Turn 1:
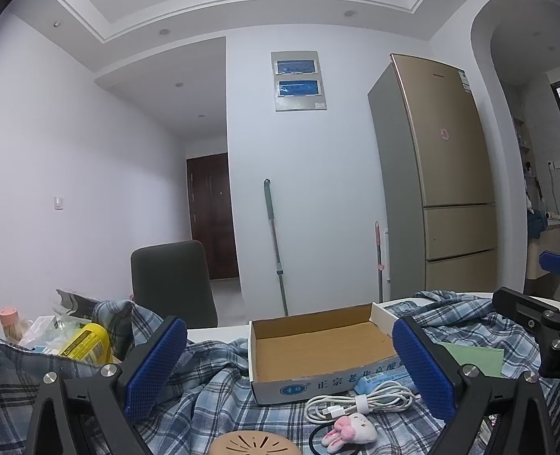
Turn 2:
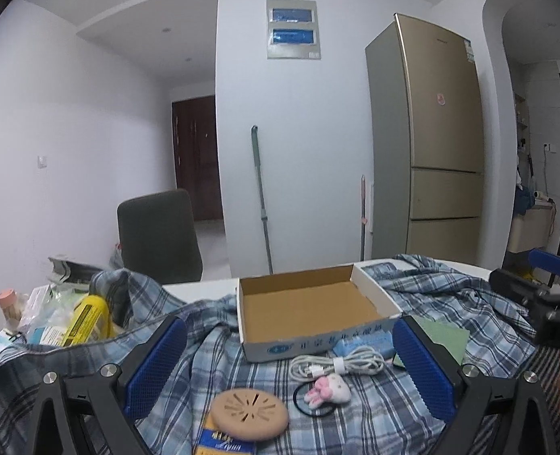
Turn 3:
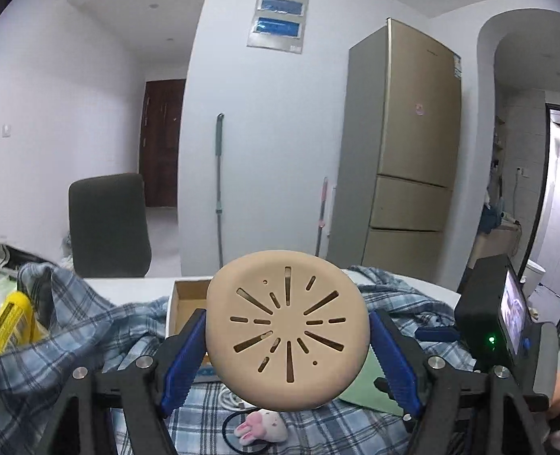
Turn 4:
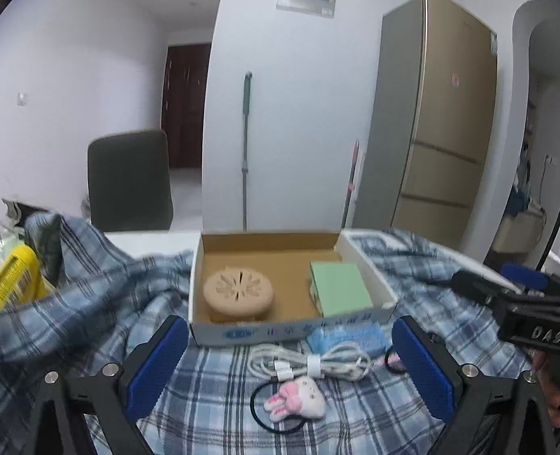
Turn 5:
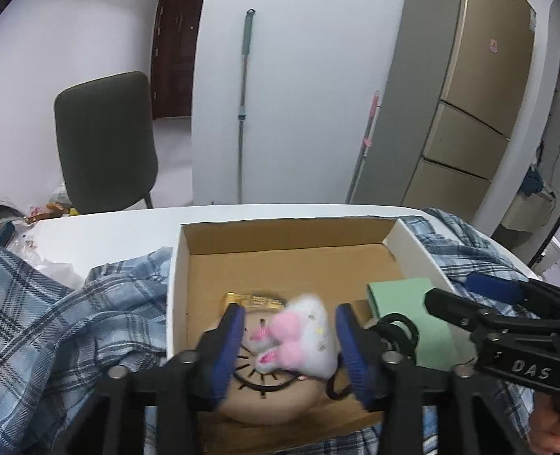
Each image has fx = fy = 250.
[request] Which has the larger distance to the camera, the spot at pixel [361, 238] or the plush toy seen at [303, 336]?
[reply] The spot at pixel [361, 238]
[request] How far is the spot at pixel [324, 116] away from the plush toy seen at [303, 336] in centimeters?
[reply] 125.6 cm
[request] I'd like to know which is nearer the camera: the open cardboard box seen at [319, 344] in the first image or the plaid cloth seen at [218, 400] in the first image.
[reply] The plaid cloth
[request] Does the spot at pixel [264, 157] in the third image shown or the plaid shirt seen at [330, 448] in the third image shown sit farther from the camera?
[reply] The spot at pixel [264, 157] in the third image shown
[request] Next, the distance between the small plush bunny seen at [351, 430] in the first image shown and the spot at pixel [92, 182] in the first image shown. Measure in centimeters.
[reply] 232.6 cm
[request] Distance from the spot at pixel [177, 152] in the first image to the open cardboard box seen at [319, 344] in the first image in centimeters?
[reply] 404.7 cm
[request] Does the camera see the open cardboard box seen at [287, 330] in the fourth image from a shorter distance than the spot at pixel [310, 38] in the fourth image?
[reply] Yes
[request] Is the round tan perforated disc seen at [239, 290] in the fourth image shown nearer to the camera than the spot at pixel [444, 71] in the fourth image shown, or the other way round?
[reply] The round tan perforated disc seen at [239, 290] in the fourth image shown
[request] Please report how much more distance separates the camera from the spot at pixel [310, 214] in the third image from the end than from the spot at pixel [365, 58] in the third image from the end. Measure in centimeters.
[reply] 49.3 cm
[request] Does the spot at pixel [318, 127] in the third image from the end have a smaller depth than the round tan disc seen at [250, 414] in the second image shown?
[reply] No
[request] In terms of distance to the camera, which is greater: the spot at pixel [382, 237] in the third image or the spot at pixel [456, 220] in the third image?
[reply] The spot at pixel [456, 220] in the third image
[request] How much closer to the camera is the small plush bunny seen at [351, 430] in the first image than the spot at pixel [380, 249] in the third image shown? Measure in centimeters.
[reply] 98.3 cm
